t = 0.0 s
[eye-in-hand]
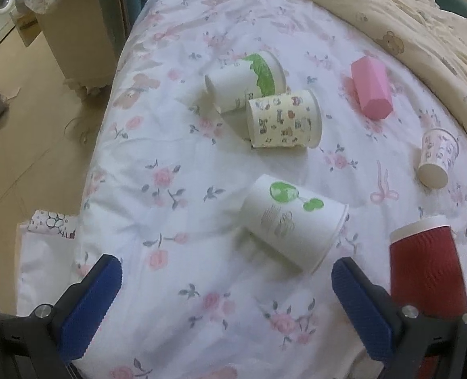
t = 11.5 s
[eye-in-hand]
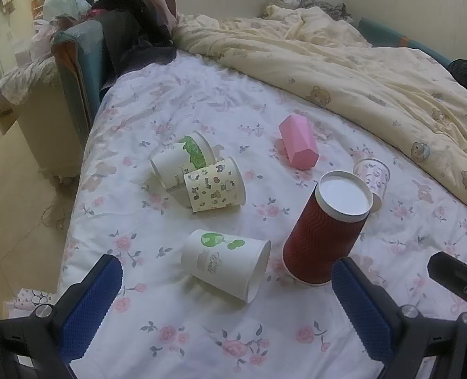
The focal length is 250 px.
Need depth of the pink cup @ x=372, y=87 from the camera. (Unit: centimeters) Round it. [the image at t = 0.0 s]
31 centimetres
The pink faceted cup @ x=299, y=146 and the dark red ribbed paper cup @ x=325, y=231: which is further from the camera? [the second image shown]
The pink faceted cup
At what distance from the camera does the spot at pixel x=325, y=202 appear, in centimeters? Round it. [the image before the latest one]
20 centimetres
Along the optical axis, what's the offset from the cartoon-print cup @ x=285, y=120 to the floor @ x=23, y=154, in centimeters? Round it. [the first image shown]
54 centimetres
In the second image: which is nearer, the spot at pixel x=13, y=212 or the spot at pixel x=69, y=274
The spot at pixel x=69, y=274
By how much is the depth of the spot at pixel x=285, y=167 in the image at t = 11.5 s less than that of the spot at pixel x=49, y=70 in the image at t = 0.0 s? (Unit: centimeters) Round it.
55 centimetres
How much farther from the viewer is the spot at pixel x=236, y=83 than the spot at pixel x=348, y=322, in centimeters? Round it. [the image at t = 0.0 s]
6 centimetres
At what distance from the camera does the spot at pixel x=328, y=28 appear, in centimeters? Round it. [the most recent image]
101 centimetres
